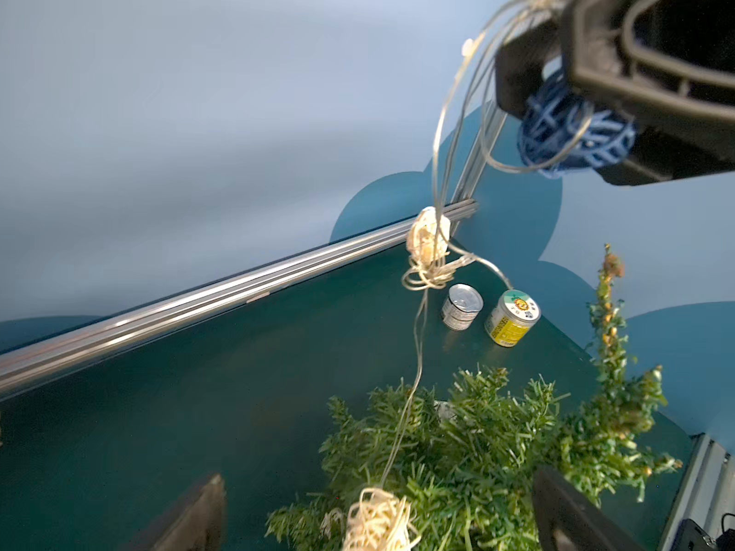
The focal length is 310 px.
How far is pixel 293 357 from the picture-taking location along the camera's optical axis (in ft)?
1.753

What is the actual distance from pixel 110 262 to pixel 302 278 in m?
0.294

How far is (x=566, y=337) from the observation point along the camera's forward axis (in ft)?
2.284

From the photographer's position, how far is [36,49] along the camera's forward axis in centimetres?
27.8

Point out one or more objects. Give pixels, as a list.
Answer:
- blue ball (572, 128)

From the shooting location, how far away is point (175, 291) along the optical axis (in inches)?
20.04

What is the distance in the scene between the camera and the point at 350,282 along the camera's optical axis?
674 millimetres

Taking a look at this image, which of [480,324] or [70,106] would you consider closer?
[70,106]

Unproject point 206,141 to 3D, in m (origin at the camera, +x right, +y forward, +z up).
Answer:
(-0.200, 0.403, 0.155)

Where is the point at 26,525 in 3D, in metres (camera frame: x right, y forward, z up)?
(-0.383, 0.339, -0.263)

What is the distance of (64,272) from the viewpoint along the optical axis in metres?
0.392

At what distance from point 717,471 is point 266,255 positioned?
0.935 meters

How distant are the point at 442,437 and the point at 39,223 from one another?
0.458 metres

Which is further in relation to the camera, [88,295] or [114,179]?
[88,295]

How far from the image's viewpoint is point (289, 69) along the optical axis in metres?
0.410

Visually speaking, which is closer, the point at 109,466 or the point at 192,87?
the point at 192,87

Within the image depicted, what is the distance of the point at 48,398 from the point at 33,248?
0.207 meters

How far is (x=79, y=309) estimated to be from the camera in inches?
16.93
